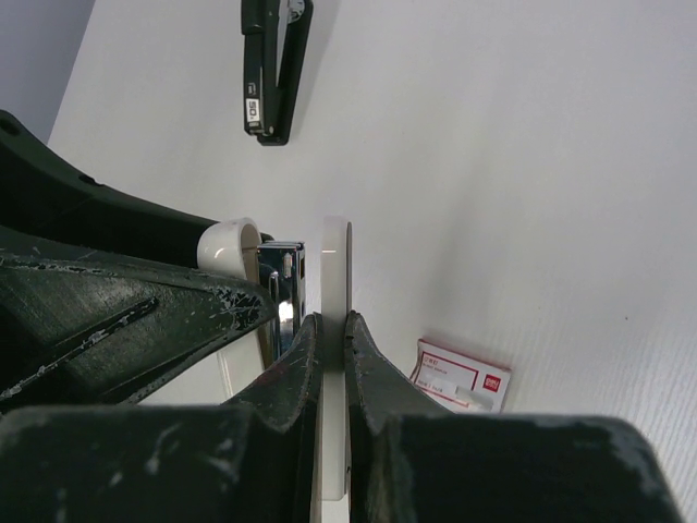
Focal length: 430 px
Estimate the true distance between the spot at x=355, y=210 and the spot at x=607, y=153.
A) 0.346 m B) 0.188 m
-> B)
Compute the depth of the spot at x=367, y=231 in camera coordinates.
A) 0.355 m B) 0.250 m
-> A)
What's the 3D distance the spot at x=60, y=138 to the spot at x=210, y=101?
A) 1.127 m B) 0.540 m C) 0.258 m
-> C)
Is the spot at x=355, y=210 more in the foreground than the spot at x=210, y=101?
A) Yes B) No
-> A)
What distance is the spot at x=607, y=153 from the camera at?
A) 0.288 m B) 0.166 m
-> A)
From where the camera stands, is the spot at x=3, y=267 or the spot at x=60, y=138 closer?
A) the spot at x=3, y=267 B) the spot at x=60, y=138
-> A)
